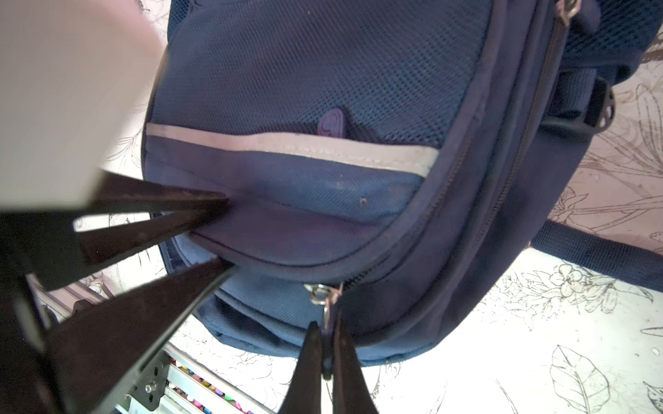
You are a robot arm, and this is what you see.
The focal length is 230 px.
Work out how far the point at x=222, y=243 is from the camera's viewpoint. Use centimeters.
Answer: 10.1
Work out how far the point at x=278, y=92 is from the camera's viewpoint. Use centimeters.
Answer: 10.5
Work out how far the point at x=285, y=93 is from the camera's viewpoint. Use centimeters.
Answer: 10.2
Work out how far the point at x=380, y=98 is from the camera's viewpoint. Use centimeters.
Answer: 7.8
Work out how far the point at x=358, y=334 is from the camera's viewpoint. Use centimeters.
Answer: 10.3
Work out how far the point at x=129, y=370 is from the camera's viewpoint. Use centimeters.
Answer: 6.2
